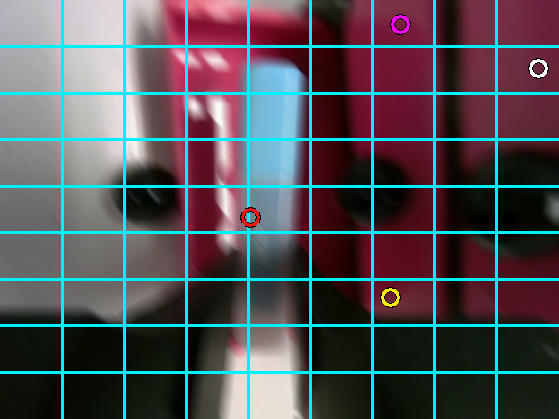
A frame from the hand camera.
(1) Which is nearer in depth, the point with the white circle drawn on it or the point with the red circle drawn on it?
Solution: The point with the white circle drawn on it.
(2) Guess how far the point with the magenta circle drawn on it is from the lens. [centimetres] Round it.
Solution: 13 cm.
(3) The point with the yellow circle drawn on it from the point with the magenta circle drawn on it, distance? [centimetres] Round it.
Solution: 11 cm.
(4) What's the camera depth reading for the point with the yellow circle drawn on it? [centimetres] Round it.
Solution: 16 cm.
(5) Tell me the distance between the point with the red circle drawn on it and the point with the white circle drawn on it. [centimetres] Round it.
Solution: 10 cm.
